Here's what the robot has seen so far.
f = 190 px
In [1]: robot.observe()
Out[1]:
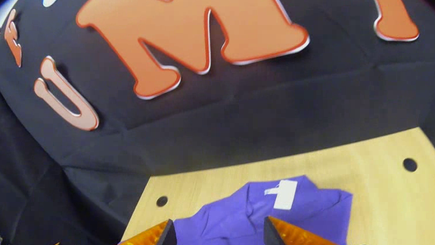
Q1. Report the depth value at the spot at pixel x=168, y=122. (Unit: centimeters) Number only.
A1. 46.0

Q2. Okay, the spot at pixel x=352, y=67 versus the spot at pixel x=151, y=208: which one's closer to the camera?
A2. spot at pixel x=352, y=67

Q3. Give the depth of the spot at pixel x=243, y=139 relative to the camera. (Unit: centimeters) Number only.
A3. 49.9

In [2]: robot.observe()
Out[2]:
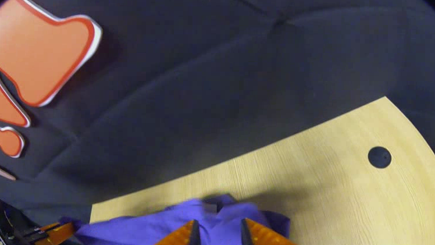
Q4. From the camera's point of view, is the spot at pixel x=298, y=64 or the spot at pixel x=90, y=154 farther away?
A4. spot at pixel x=90, y=154

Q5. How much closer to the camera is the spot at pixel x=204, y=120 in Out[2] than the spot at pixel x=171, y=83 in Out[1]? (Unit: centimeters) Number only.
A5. 6.9

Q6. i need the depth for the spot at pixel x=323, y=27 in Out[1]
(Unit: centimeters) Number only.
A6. 25.4

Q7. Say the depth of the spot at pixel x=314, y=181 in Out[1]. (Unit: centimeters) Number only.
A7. 44.7

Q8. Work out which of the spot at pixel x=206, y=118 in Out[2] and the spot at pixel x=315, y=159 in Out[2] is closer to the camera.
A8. spot at pixel x=206, y=118 in Out[2]

